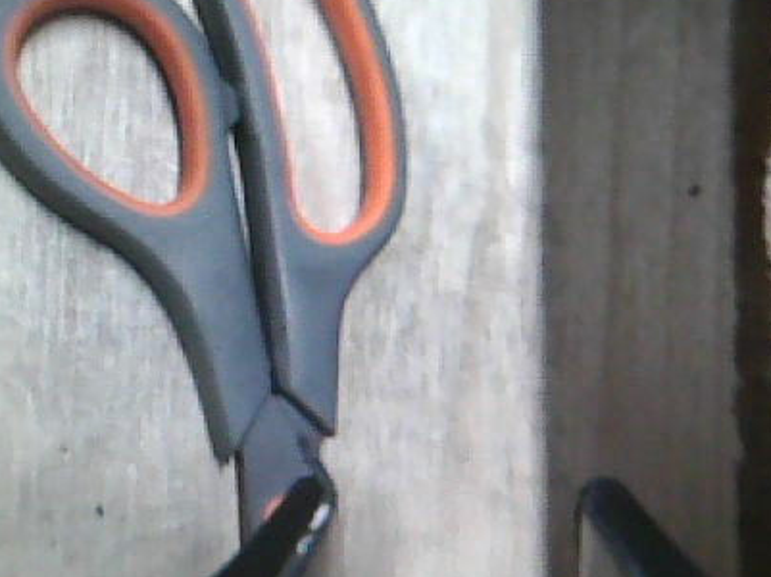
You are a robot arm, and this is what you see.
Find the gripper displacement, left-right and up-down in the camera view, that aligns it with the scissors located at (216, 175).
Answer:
5.0 centimetres left / 2.8 centimetres up.
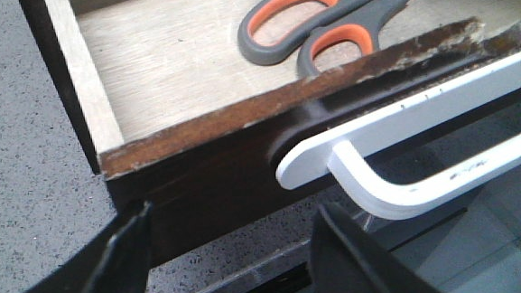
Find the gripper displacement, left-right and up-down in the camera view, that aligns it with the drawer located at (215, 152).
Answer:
0.4 centimetres left / 1.2 centimetres up.
